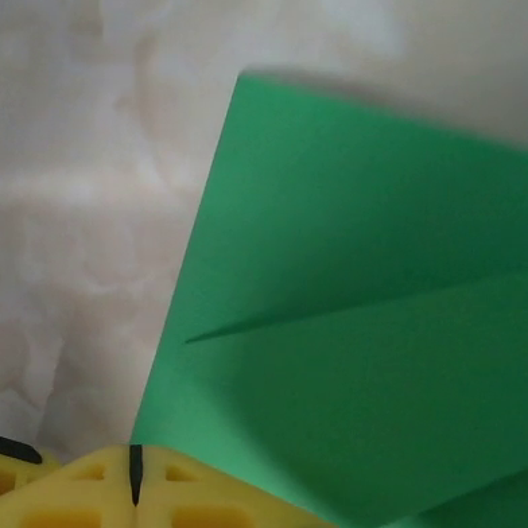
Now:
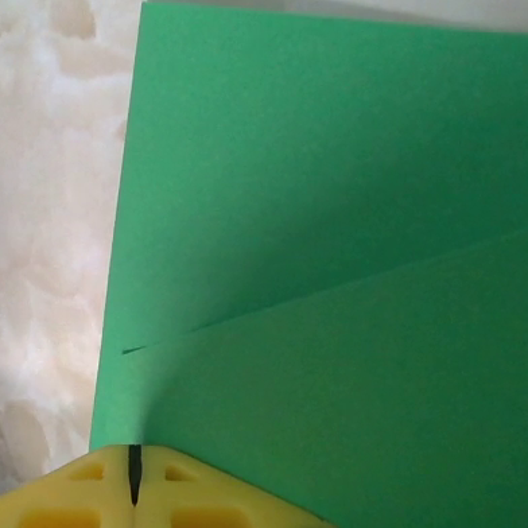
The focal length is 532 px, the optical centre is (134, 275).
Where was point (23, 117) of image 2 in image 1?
[35, 91]
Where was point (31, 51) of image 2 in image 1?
[48, 42]
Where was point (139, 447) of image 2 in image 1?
on the gripper
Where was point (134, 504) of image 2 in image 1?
on the gripper
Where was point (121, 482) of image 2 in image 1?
on the gripper
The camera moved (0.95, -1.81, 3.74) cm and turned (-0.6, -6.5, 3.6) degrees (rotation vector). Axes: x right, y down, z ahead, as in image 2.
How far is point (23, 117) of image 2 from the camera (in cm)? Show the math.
Match in image 1: (35, 91)
Lens distortion: small
With the camera's turn undone = (35, 91) rotated by (0.6, 6.5, -3.6) degrees = (85, 92)
Parallax in x = 85 - 23 = 62 px
Pixels from centre = 85 - 134 = -49 px
Depth = (focal length × move right - pixels from centre × move ahead) / parallax = (532 × 0.95 - (-49) × 3.74) / 62 = (505.4 - (-183.26)) / 62 = 688.66 / 62 = 11.1 cm
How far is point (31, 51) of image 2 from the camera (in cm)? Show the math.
Match in image 1: (48, 42)
Lens distortion: small
With the camera's turn undone = (48, 42) rotated by (0.6, 6.5, -3.6) degrees = (94, 42)
Parallax in x = 94 - 31 = 63 px
Pixels from centre = 94 - 134 = -40 px
Depth = (focal length × move right - pixels from centre × move ahead) / parallax = (532 × 0.95 - (-40) × 3.74) / 63 = (505.4 - (-149.6)) / 63 = 655 / 63 = 10.4 cm
